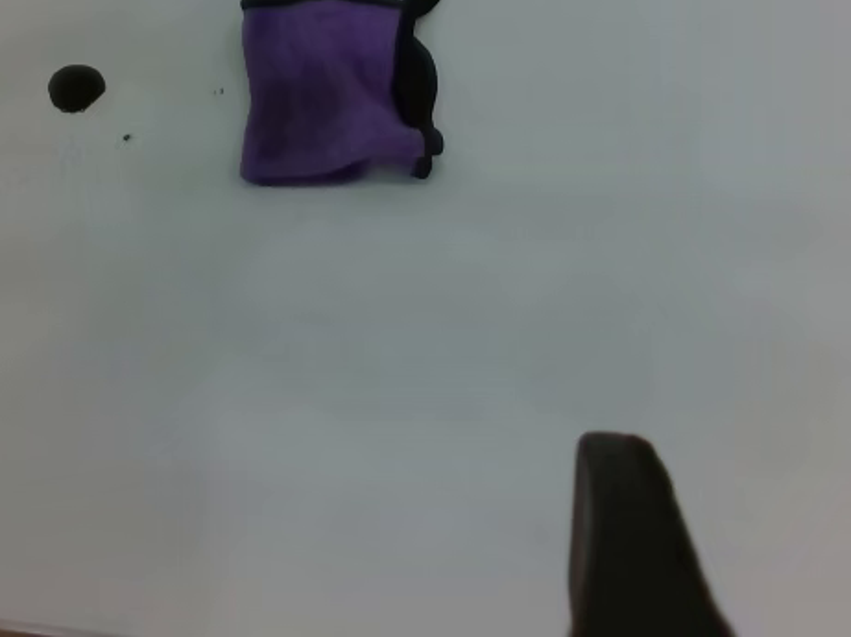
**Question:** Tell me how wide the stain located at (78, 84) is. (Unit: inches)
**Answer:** 1.1 inches

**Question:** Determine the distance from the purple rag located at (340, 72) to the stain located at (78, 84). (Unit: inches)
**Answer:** 5.7 inches

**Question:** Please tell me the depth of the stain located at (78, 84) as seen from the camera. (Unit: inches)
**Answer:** 23.8 inches

